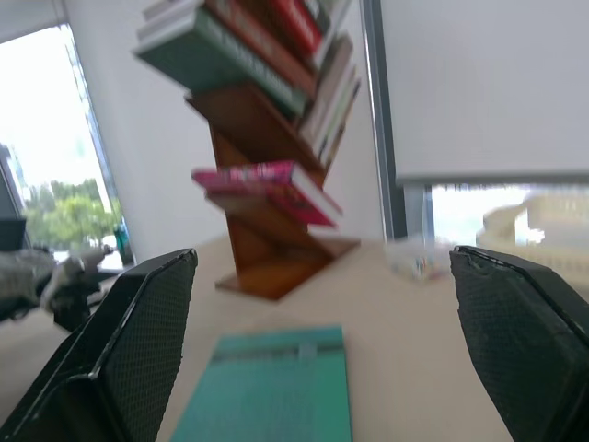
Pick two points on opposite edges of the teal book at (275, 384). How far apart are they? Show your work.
True size ≈ 16.1 cm
Opposite edges: (199, 384), (346, 384)
Size in the image = 346 - 199 = 147 px
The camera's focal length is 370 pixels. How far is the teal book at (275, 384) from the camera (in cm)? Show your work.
Distance from the camera = focal length · true size / size in the image = 370 · 16.1 / 147 = 40.5 cm
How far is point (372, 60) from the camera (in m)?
0.89
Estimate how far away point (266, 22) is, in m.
0.55
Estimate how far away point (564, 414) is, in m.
0.06
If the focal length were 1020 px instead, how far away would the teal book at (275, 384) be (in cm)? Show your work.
Distance from the camera = focal length · true size / size in the image = 1020 · 16.1 / 147 = 111.7 cm
